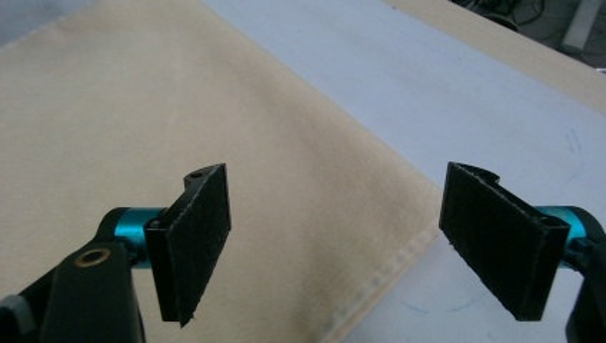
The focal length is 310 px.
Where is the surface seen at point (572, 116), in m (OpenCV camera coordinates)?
(0.192, -0.039, 0.219)

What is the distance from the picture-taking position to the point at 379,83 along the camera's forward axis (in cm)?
24.3

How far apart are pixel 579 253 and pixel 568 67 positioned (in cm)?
27.4

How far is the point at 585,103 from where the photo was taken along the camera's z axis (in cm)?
22.9

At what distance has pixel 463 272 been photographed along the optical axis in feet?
0.540

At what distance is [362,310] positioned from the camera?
0.511 feet

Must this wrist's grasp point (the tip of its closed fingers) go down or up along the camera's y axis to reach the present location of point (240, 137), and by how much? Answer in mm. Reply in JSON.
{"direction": "up", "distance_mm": 30}

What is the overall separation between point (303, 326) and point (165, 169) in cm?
13.2

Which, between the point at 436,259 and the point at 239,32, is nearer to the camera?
the point at 436,259

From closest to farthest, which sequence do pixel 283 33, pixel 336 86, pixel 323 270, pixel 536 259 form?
pixel 536 259, pixel 323 270, pixel 336 86, pixel 283 33

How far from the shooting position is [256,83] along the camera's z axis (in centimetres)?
24.8

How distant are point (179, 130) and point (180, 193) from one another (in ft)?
0.175

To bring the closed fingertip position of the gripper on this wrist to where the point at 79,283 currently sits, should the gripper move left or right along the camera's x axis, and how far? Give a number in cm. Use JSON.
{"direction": "left", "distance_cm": 4.9}

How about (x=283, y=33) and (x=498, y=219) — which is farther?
(x=283, y=33)

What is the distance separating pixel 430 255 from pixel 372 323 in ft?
0.162

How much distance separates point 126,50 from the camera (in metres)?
0.279

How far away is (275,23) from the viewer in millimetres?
292

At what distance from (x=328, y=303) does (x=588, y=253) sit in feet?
0.377

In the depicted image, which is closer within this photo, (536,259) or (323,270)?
(536,259)

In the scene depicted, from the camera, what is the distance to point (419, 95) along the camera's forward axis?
0.771 ft

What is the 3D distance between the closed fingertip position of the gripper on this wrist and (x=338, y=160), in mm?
95

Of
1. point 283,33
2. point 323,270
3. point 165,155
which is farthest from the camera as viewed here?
point 283,33

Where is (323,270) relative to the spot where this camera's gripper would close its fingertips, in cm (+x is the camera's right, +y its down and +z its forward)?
(0.3, 4.7, 5.5)

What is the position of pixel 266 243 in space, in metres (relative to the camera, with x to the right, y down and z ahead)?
(-0.020, 0.041, 0.176)

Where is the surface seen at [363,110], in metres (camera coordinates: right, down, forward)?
(0.045, -0.044, 0.228)

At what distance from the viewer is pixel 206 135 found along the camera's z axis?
0.727ft

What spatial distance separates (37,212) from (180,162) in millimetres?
91
